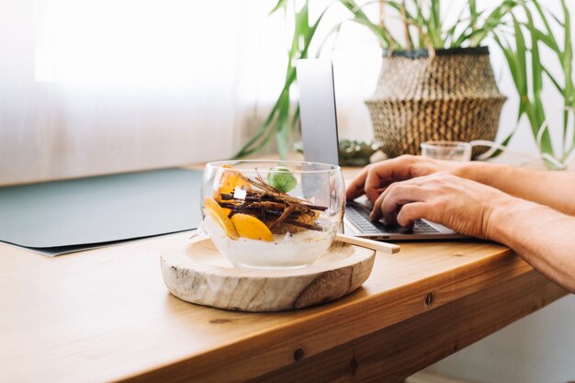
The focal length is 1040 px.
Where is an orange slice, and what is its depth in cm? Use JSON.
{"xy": [251, 228], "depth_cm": 95.9}
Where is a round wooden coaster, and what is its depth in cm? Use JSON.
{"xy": [264, 284], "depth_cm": 92.0}
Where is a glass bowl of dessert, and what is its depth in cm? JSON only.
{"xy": [273, 210], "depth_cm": 96.1}
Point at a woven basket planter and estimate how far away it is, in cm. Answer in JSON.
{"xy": [435, 98], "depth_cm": 183.8}
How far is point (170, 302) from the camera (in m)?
0.95
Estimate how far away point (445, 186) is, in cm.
128.1
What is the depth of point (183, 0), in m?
1.86
